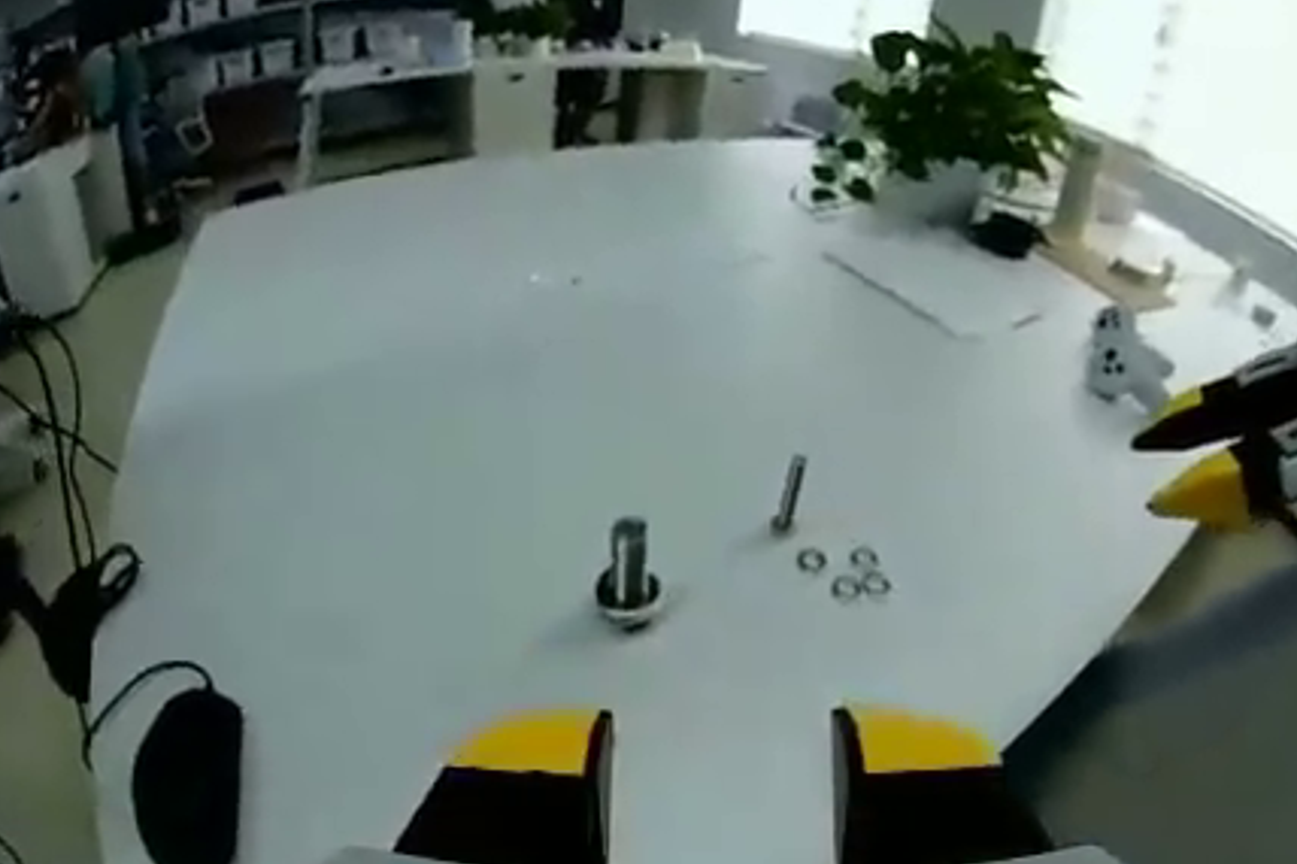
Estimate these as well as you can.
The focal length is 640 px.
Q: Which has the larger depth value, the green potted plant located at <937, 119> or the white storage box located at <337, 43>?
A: the white storage box
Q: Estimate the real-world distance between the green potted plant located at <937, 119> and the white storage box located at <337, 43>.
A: 4.775 metres
